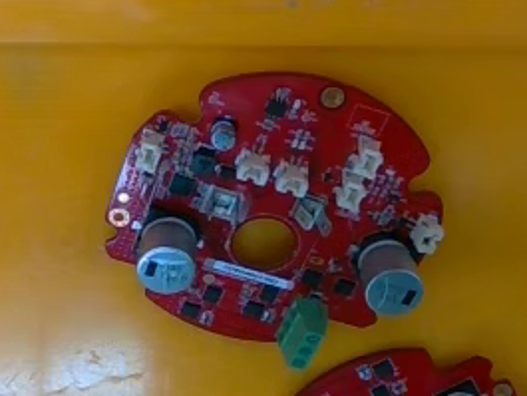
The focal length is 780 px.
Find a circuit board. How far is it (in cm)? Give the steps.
Position in the image: (335, 170)
Endpoints: (110, 206), (440, 206)
Size in pixels = 440 − 110 = 330 px
Physical size ≈ 9.4 cm
Depth = focal length × physical size / size in pixels = 780 × 9.4 / 330 = 22.2 cm
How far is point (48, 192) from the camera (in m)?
0.227
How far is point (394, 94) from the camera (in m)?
0.219
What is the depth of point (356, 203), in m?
0.212
